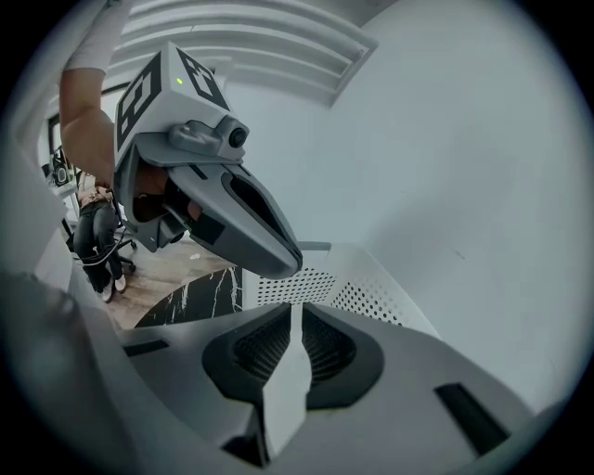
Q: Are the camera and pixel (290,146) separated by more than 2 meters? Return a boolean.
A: false
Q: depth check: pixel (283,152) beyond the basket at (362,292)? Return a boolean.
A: true
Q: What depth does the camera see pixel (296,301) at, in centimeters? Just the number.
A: 34.0
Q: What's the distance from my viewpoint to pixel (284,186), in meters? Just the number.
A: 1.320
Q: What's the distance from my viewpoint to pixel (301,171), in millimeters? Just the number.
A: 1272
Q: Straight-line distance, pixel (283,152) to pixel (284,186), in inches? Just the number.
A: 12.3
